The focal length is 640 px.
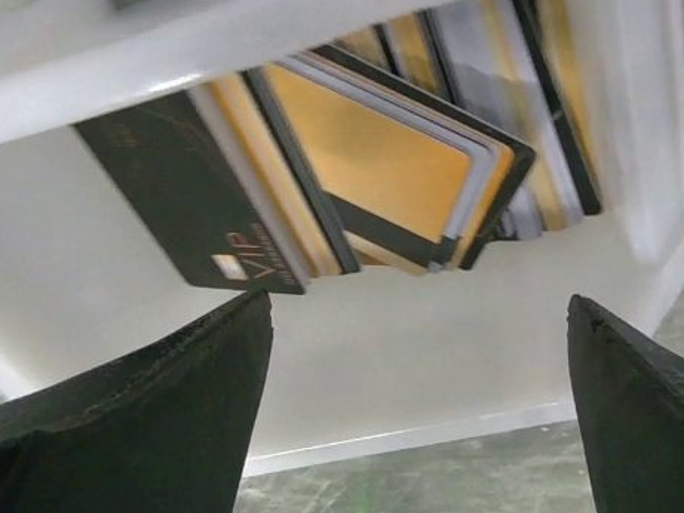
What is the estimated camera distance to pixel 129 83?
10.6cm

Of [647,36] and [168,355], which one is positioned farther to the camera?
[647,36]

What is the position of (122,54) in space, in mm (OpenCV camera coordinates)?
(-34, -32, 106)

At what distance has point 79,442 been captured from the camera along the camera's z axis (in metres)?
0.078

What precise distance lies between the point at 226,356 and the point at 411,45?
0.282 feet

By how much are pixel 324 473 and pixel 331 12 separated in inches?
10.98

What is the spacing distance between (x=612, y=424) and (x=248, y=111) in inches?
4.29

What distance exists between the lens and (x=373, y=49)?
0.162 metres

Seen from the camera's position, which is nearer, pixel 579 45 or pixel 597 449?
pixel 597 449

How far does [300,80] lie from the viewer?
0.532ft

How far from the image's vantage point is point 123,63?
0.105 m

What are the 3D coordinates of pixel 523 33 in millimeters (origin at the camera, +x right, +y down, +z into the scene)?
(45, -56, 154)

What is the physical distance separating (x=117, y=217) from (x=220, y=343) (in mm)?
101

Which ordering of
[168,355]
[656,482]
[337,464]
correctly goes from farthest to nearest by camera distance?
[337,464]
[168,355]
[656,482]

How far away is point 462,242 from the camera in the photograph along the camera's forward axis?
0.186 metres

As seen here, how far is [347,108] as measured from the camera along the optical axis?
0.541 ft

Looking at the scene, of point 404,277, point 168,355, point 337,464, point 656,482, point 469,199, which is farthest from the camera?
point 337,464

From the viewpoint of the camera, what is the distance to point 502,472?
12.74 inches

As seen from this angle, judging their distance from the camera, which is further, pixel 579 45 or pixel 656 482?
pixel 579 45

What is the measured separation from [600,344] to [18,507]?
0.091 metres

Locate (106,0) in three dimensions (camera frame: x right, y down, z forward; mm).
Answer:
(-64, -71, 185)

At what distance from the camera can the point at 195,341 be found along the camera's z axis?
115 mm
